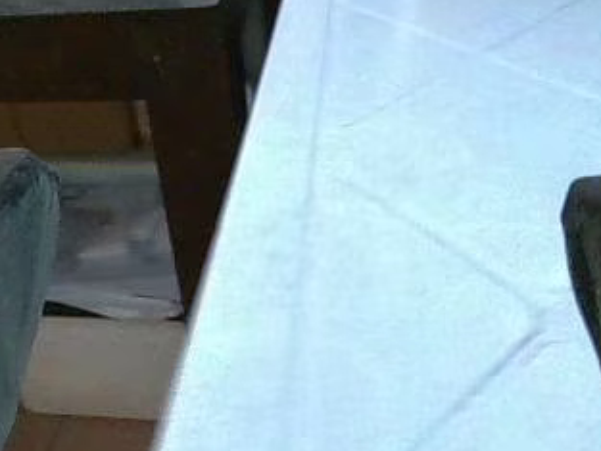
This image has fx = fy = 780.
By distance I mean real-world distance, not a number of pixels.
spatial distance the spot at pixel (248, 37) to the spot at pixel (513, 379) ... 391 mm.
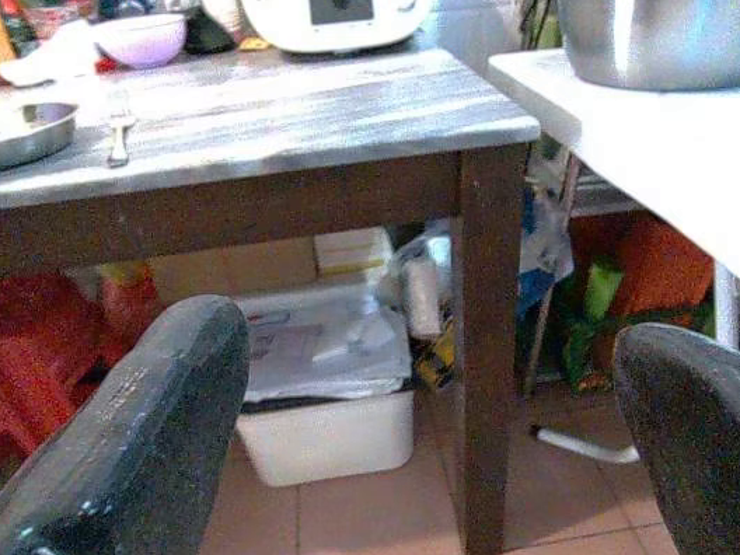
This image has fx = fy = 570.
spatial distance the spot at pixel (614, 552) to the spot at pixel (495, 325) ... 516 mm.
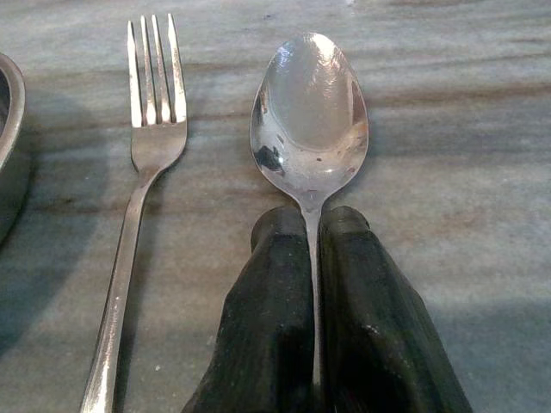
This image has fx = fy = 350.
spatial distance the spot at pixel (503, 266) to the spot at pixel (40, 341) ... 120 mm.
